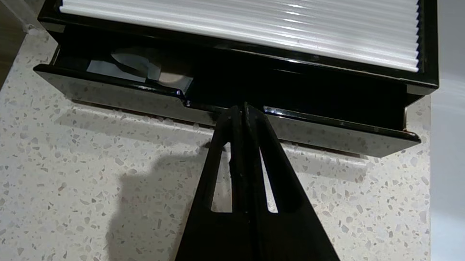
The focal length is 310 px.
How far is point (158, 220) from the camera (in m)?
0.201
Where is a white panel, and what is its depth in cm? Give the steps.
Location: (244, 4)
Endpoints: (60, 11), (416, 14)
Apparent size = sqrt((416 - 60)^2 + (14 - 11)^2) = 356 px
True size: about 19.6 cm
Depth = focal length * true size / apparent size = 310 * 19.6 / 356 = 17.1 cm
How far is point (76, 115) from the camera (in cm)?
22.2
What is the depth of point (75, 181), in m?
0.208
